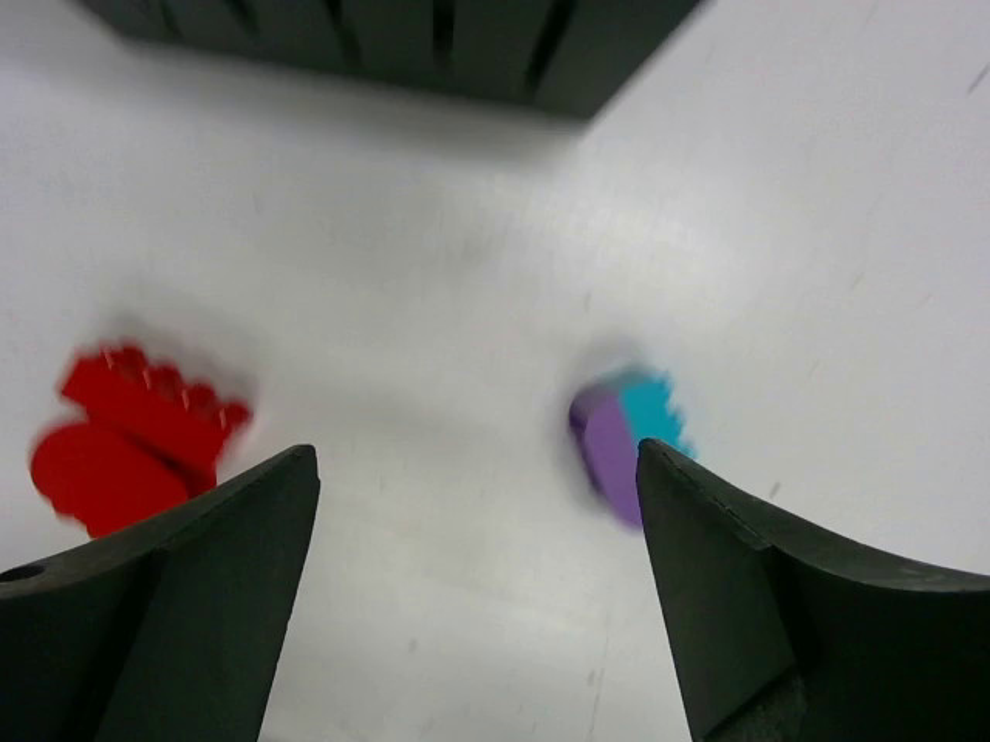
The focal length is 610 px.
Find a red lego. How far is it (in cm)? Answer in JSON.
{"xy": [132, 441], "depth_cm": 23.0}
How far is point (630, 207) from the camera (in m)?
0.27
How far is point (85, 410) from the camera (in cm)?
22.7
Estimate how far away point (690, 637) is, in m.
0.11
